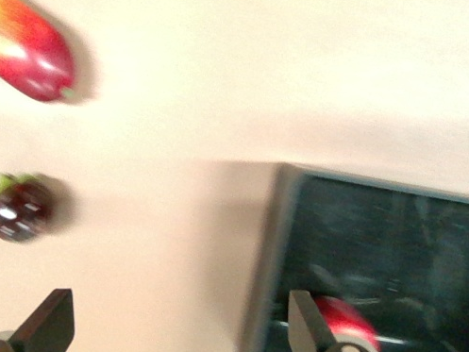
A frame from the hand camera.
1. Reading the image from left to right, which do you come to first, the apple or the smooth round red fruit at pixel column 20, row 208?
the smooth round red fruit
2. If the smooth round red fruit at pixel column 20, row 208 must end up exactly halfway across the photo, which way does it travel, right or left?
right
3. I want to add a text label beside the apple on its side away from the gripper. Should it go to the left or right of the apple?
right
4. Would the right arm have the shorter reach to the oblong red-and-yellow fruit at pixel column 17, row 38, if arms stood at the photo's left and right edges?
no
